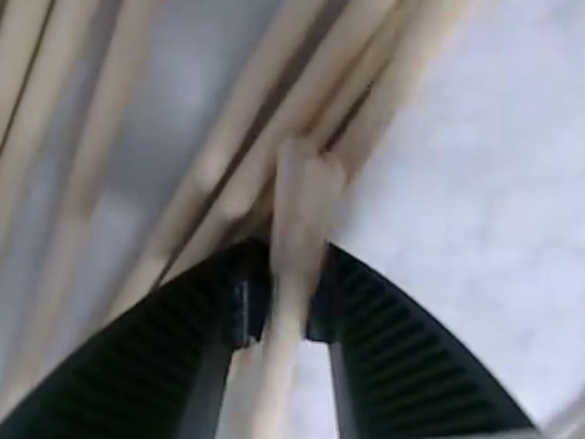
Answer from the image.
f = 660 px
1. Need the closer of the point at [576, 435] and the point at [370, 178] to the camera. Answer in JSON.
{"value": "point at [370, 178]"}
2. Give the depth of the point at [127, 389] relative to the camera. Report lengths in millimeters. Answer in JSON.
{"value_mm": 94}
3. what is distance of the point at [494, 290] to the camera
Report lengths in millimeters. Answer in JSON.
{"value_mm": 132}
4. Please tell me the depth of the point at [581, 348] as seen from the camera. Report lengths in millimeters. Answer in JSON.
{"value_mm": 138}
